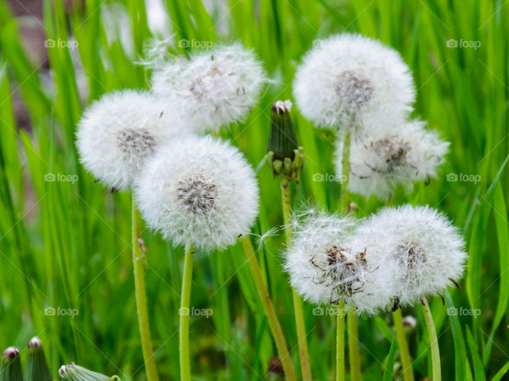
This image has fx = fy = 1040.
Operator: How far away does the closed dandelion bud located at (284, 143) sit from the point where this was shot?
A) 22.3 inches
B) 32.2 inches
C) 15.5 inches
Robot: C
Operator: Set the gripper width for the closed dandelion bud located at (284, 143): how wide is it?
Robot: 0.4 inches
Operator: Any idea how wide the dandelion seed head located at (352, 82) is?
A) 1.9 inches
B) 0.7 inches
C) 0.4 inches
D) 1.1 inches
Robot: A
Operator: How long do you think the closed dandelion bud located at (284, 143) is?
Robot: 1.2 inches
